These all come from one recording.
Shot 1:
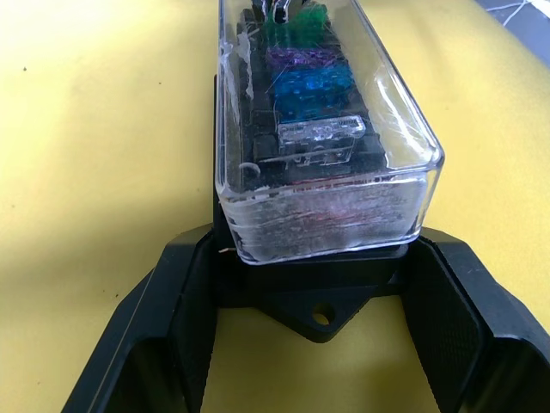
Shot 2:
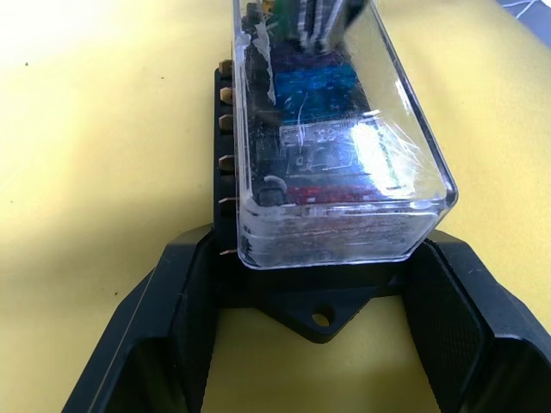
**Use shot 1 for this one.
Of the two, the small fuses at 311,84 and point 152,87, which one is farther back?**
point 152,87

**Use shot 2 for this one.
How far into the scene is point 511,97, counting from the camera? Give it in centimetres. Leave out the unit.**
13.3

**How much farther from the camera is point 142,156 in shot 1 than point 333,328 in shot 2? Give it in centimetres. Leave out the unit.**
4.8

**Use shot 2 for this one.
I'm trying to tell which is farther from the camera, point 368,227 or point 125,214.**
point 125,214

